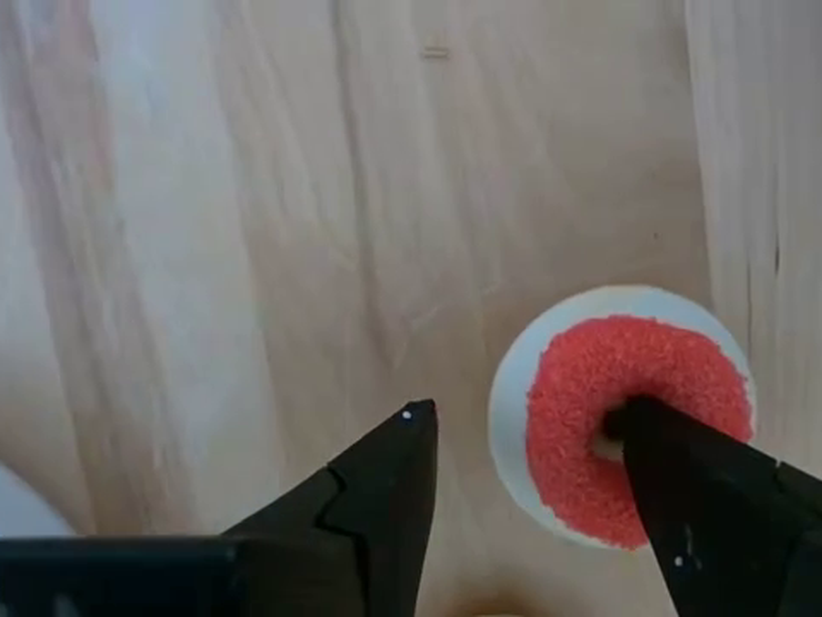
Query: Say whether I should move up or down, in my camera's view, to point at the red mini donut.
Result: up
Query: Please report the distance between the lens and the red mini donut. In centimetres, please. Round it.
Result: 10
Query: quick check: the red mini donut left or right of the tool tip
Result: right
